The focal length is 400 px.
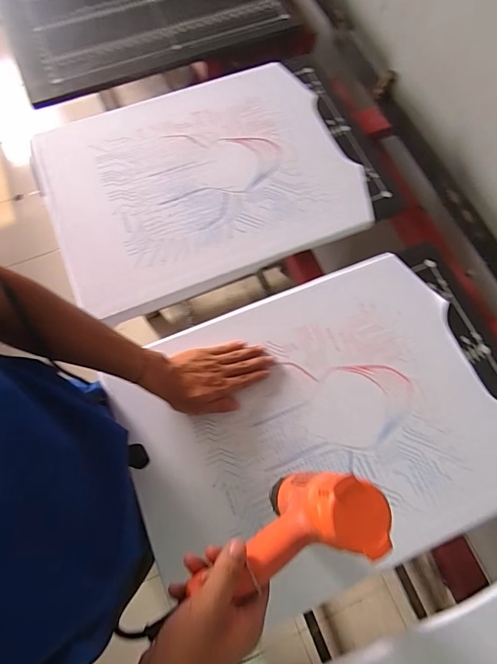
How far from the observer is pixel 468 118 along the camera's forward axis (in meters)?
0.762

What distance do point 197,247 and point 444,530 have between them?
0.552 m

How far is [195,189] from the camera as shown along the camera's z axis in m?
0.706

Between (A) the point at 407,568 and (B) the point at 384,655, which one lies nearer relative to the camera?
(B) the point at 384,655

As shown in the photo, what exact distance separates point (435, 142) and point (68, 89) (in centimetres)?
75.2

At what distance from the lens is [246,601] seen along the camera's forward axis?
1.134 feet

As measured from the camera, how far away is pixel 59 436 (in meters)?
0.378

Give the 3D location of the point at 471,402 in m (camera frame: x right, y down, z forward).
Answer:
(0.334, 0.103, 0.632)

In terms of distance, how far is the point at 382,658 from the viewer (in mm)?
542

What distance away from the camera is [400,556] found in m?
0.561

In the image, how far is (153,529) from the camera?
1.805 ft

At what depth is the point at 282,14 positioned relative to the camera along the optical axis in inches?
34.20

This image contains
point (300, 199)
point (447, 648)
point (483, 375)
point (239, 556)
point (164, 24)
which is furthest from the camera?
point (164, 24)

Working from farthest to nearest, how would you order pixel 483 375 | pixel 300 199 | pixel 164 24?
pixel 164 24 → pixel 300 199 → pixel 483 375

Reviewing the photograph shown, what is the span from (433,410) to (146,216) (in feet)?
1.849

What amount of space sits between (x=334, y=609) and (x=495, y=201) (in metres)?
1.304

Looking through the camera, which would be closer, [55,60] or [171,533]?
[171,533]

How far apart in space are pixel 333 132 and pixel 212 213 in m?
0.308

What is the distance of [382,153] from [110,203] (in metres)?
0.548

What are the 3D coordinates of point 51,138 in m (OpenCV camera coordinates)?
(-0.384, -0.378, 0.722)

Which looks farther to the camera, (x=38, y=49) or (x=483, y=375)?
(x=38, y=49)

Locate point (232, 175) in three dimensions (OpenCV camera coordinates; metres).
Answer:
(-0.031, -0.294, 0.719)

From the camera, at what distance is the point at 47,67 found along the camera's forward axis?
76.6cm
